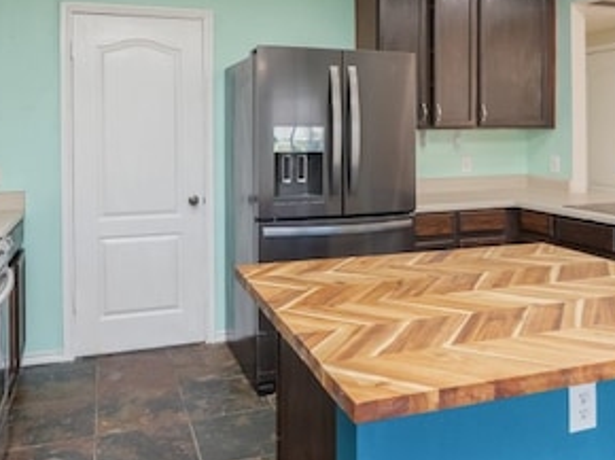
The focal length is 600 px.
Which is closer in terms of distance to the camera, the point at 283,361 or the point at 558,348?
the point at 558,348

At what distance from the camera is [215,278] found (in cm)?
382

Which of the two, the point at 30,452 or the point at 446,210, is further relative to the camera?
the point at 446,210

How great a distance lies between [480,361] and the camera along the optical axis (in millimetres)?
1178

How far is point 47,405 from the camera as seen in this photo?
3.08 m

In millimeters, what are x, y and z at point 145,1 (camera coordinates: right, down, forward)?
(-973, -1374, 3399)

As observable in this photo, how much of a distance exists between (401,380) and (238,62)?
2.79 m

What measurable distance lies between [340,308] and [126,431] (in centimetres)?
173

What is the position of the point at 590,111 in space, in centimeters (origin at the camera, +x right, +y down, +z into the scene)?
(248, -106, 516)

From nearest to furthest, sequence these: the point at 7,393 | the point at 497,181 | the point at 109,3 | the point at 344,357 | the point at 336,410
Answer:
1. the point at 344,357
2. the point at 336,410
3. the point at 7,393
4. the point at 109,3
5. the point at 497,181

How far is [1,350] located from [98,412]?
75 centimetres

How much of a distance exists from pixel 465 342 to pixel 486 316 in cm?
19

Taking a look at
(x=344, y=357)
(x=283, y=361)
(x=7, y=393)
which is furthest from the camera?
(x=7, y=393)

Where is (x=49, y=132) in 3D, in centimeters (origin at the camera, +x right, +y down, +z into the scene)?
(-148, -58, 340)

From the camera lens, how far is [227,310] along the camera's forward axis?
386cm

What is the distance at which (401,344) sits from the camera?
4.17 feet

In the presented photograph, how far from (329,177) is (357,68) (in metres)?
0.60

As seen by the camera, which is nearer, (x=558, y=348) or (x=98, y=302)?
(x=558, y=348)

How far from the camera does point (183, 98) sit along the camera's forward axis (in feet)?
11.7

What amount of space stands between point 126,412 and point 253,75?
1.73 m

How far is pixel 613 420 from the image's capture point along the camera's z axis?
5.18ft

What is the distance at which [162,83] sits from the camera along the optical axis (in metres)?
3.52

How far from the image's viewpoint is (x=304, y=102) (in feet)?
10.1
